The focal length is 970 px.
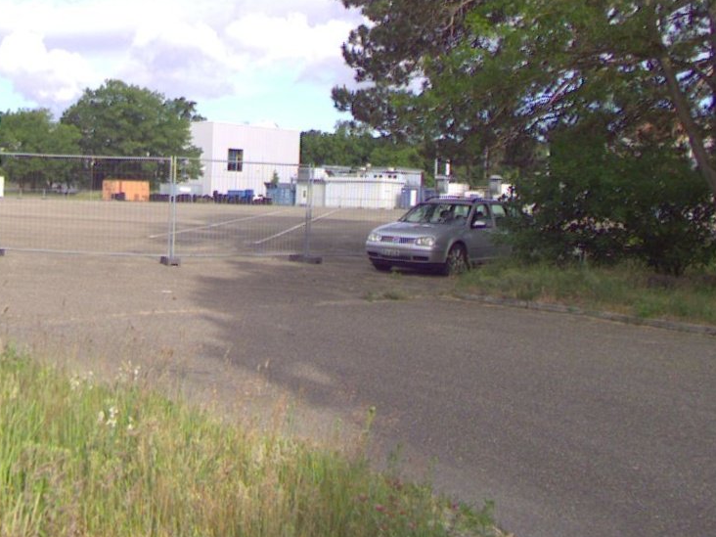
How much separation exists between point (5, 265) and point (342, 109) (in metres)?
9.99

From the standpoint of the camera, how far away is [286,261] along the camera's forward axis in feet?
64.3

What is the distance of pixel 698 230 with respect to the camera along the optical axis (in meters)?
17.3

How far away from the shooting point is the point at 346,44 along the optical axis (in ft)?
84.5

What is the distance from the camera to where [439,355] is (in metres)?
9.28

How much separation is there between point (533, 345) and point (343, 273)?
7.91 metres

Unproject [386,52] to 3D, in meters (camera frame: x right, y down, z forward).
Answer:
(0.61, -4.78, 22.83)

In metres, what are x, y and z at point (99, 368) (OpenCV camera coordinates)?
(-2.08, 0.80, 7.71)

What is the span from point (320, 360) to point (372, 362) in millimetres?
448

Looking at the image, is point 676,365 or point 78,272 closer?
point 676,365

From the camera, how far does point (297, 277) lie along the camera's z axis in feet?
54.8

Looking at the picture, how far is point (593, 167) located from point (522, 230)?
1.79 meters

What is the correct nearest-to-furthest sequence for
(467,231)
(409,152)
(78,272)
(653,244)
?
(78,272), (653,244), (467,231), (409,152)

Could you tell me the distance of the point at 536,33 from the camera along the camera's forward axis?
589 inches

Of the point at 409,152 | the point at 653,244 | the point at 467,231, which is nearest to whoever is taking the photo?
the point at 653,244

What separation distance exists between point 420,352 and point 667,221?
796cm

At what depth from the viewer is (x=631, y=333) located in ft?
40.1

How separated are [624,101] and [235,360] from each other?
12.6 m

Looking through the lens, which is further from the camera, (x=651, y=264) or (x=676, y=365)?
(x=651, y=264)

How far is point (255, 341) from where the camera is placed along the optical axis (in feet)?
30.9

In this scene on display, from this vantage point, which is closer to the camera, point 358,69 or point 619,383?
point 619,383

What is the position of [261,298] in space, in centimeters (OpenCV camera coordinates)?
(-132, 41, 1340)

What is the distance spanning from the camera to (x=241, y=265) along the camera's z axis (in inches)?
715
